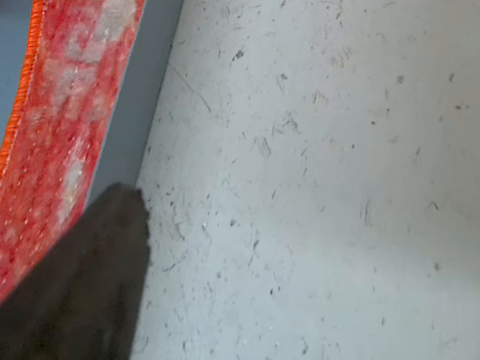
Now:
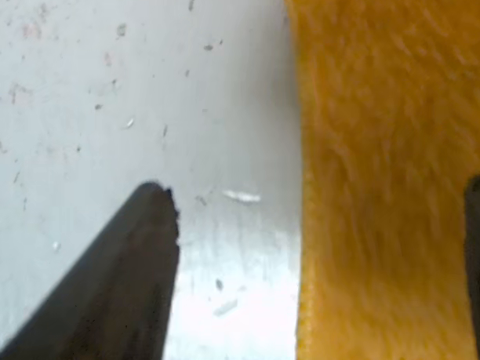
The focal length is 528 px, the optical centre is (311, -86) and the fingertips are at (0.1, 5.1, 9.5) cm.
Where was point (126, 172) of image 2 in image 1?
[382, 171]
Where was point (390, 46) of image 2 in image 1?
out of view
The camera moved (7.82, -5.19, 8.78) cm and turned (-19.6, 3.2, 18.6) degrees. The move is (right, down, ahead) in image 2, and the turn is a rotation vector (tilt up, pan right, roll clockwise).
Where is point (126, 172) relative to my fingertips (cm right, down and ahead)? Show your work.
Same point in image 1: (382, 171)
Lens distortion: small
Without the rotation = (382, 171) rotated by (19.6, -3.2, -18.6) degrees = (391, -53)
Parallax in x = 391 - 126 = 265 px
Pixels from centre = 391 - 311 = 80 px
Depth = (focal length * move right - pixels from centre * move ahead) / parallax = (528 * 7.82 - 80 * 8.78) / 265 = (4128.96 - 702.4) / 265 = 3426.56 / 265 = 12.9 cm
Right of the camera ~ -4.5 cm
Down from the camera ~ 5.9 cm
Offset = (right, down, depth) - fingertips = (-4.5, 5.9, 12.9) - (0.1, 5.1, 9.5) = (-4.6, 0.8, 3.4) cm
Would the fingertips close on that exact spot? no
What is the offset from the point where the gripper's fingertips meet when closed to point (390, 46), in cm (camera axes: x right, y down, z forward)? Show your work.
Same point in image 1: out of view, so can't triangulate
Estimated depth ~ 11.1 cm
Right of the camera ~ 1.7 cm
Down from the camera ~ 2.6 cm
Offset = (right, down, depth) - fingertips = (1.7, 2.6, 11.1) - (0.1, 5.1, 9.5) = (1.6, -2.5, 1.6) cm
Would the fingertips close on that exact spot? no
